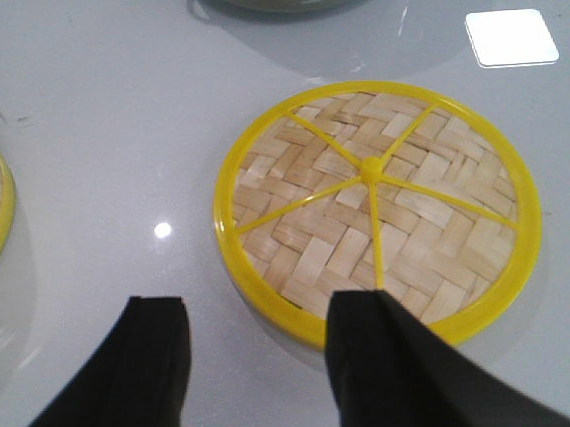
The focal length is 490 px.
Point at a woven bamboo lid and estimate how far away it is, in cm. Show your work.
Position in the image: (362, 184)
Opposite edges: (214, 219), (538, 207)
Span in the image = √((538 − 214)² + (219 − 207)²) = 324 px
Real span ≈ 21.6 cm
Depth = focal length × real span ÷ span in the image = 490 × 21.6 ÷ 324 = 32.7 cm
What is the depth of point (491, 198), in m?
0.328
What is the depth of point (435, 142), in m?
0.349
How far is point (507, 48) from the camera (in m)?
0.436
